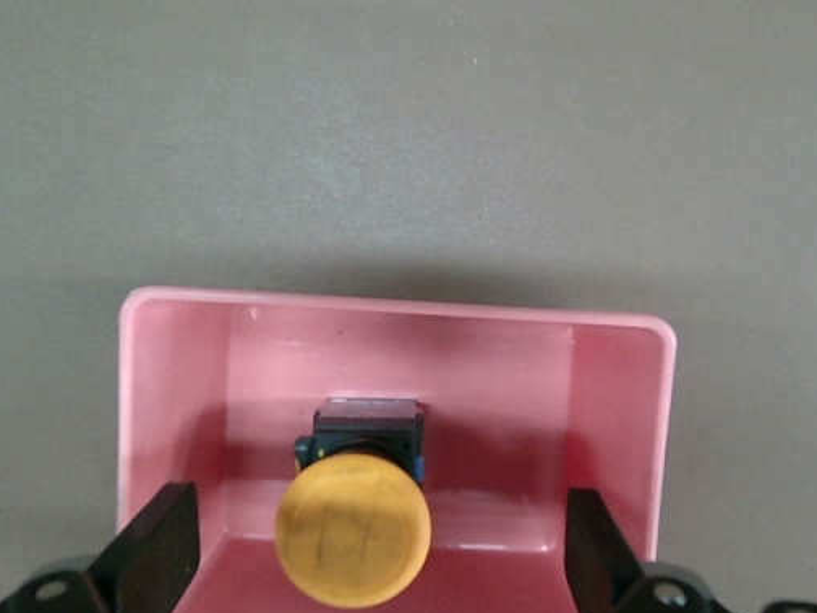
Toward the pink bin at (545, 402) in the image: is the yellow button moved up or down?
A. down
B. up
B. up
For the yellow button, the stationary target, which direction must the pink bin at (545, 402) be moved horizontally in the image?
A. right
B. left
B. left
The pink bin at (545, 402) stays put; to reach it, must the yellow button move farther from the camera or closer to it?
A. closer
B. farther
B. farther
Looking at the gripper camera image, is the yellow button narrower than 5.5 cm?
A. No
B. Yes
B. Yes
